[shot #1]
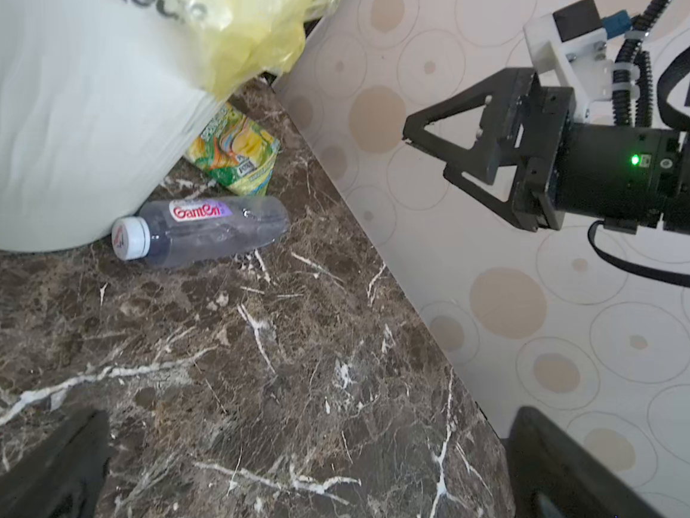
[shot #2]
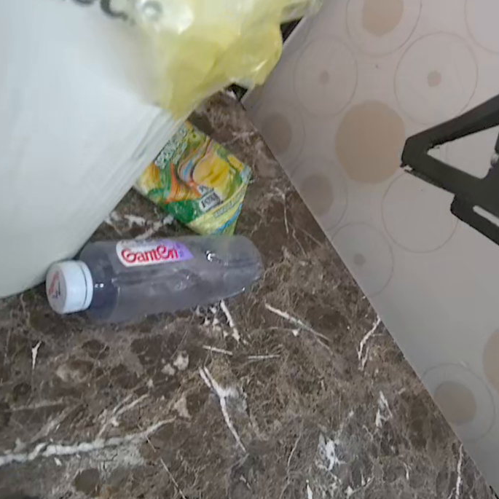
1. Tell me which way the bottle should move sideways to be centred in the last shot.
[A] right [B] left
A
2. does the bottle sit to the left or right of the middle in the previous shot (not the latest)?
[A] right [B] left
B
